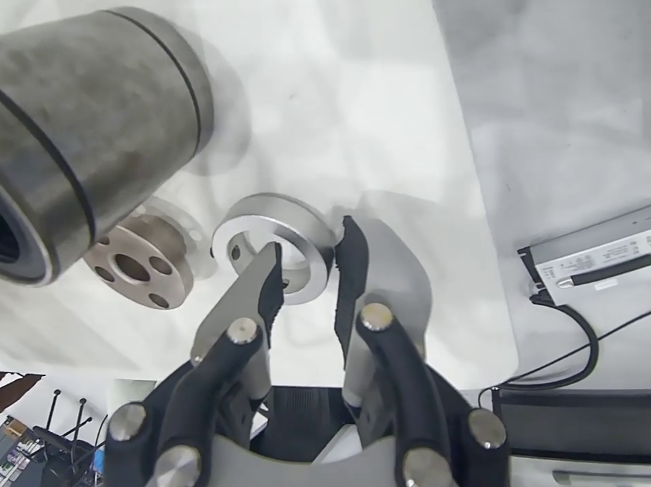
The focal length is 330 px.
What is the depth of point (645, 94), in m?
0.502
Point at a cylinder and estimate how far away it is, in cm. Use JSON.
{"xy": [60, 124], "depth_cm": 6.2}
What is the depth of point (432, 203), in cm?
10.6
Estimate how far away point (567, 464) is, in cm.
116.5
